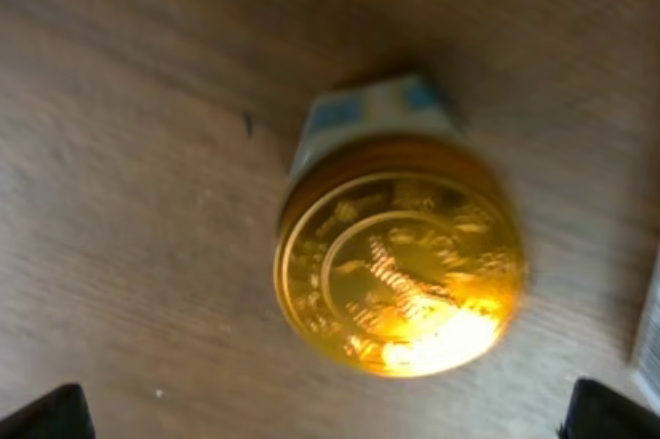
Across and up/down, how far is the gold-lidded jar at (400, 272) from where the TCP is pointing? right 0.4 in, up 1.3 in
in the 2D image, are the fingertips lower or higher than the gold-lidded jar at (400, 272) lower
